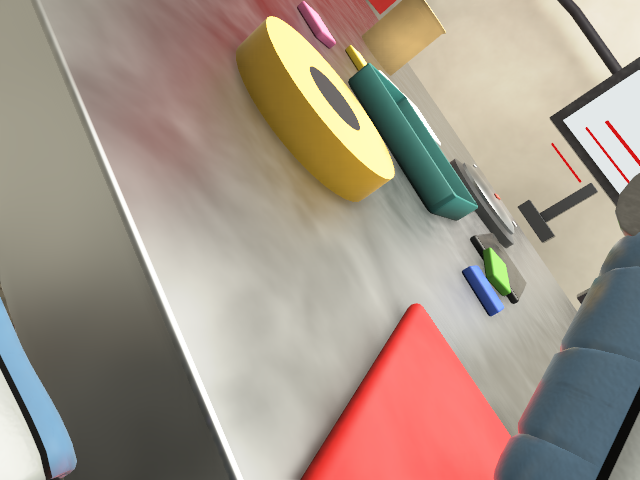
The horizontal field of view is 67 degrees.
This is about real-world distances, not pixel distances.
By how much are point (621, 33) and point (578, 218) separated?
2.831ft

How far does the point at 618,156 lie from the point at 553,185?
24.78 inches

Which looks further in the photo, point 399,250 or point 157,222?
point 399,250

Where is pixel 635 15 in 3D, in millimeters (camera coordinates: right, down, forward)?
(1430, -1017, 2190)

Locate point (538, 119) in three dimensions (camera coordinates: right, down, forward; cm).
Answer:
(107.0, -59.0, 236.7)

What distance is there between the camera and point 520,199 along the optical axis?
2.394m

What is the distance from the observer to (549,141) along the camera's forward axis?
234.1 centimetres

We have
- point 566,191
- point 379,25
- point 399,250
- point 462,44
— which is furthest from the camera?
point 462,44

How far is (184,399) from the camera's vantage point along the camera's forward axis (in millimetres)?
96

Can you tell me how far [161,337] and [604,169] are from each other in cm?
194.9

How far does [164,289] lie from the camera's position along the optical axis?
10.3 cm

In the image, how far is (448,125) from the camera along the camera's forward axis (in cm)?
124.5

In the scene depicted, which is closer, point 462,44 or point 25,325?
point 25,325

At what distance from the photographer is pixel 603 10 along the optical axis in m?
2.250

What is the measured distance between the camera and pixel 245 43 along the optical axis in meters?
0.225

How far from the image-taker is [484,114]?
8.162ft

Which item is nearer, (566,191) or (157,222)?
(157,222)

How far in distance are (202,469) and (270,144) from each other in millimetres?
133

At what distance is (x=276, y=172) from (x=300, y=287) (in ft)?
0.181

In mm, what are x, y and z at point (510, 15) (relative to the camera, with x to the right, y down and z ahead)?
(963, -1135, 2443)

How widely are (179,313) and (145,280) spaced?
1.0 centimetres

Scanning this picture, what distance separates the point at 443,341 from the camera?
0.205m

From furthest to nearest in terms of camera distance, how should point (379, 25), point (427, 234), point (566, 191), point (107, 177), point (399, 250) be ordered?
point (566, 191) > point (379, 25) > point (427, 234) > point (399, 250) > point (107, 177)
